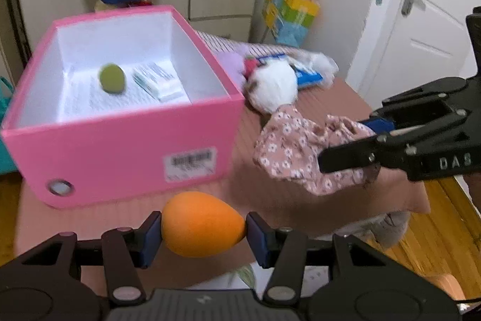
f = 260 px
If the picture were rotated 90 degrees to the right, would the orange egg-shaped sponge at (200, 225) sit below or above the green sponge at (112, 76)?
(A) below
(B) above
A
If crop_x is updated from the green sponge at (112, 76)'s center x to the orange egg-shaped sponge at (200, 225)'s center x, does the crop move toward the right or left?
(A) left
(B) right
B
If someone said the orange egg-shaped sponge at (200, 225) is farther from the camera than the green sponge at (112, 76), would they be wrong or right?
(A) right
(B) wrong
B
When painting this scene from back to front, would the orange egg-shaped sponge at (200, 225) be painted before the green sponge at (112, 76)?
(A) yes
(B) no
B
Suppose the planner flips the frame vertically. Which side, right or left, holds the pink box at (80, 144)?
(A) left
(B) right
A
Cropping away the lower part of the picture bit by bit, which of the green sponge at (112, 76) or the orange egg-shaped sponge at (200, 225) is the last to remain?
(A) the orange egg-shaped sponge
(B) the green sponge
B
